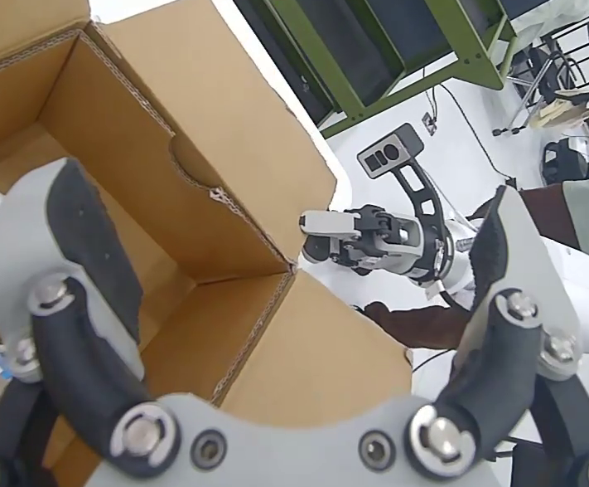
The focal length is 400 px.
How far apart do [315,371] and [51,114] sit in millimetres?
286

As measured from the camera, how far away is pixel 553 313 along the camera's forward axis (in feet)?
0.280

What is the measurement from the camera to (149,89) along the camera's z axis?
0.254m

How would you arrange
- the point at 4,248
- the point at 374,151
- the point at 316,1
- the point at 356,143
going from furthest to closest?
the point at 356,143 > the point at 316,1 > the point at 374,151 > the point at 4,248

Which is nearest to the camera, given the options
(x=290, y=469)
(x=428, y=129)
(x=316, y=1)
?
(x=290, y=469)

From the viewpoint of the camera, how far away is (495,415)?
68 millimetres

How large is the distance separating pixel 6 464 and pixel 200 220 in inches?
10.33

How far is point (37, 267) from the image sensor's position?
0.266 feet

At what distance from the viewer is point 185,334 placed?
1.103 feet

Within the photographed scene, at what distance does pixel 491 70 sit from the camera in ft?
2.503

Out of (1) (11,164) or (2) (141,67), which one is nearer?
(2) (141,67)

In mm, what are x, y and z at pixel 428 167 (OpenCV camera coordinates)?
(733, -411, 2113)

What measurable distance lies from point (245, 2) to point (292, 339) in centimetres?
127.2

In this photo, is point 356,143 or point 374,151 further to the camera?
point 356,143

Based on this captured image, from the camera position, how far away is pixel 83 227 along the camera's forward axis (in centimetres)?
9.6

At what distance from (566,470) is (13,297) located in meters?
0.109

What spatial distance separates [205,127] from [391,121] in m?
1.836

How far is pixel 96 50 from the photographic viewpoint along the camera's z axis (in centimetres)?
23.8

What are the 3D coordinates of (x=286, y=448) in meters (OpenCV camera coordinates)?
(-0.001, 0.029, 0.061)

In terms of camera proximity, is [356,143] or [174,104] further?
[356,143]

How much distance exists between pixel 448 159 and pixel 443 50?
1213 mm

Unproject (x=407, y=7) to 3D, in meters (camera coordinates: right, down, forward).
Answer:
(0.362, -0.741, 1.136)

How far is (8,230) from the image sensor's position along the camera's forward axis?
84mm
